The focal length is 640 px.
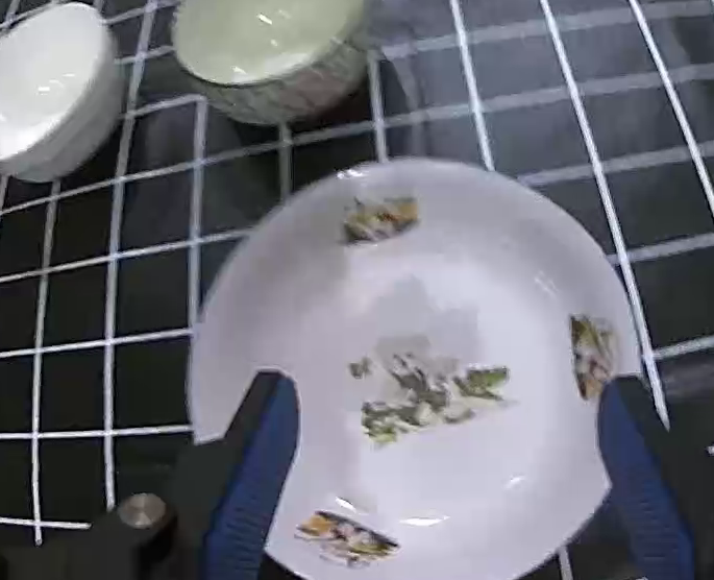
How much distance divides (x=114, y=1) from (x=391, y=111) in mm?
238

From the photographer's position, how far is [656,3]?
279 millimetres

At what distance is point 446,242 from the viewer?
252mm

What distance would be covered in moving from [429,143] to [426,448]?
0.450 ft

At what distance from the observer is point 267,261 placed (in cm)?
25.6

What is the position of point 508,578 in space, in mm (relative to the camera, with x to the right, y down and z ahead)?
(49, 102, 201)

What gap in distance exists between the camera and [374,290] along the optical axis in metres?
0.26

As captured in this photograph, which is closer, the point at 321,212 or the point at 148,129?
the point at 321,212

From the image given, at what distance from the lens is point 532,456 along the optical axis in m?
0.22

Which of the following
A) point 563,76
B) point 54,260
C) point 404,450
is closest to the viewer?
point 404,450

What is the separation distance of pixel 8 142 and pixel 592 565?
1.131ft

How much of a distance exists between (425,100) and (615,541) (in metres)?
0.21

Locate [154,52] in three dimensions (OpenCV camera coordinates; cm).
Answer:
(-12.8, -14.1, 35.7)

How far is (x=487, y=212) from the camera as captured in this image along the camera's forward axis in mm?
247

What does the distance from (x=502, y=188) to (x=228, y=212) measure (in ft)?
0.44

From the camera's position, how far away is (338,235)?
0.26 m

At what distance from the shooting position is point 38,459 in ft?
0.94

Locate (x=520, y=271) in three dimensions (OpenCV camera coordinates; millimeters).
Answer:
(64, -7, 242)

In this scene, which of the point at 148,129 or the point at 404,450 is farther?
the point at 148,129

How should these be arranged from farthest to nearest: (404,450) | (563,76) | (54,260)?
(54,260) > (563,76) > (404,450)

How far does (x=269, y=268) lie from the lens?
25.7 centimetres

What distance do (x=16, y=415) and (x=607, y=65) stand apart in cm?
34.9

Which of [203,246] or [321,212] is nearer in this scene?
[321,212]
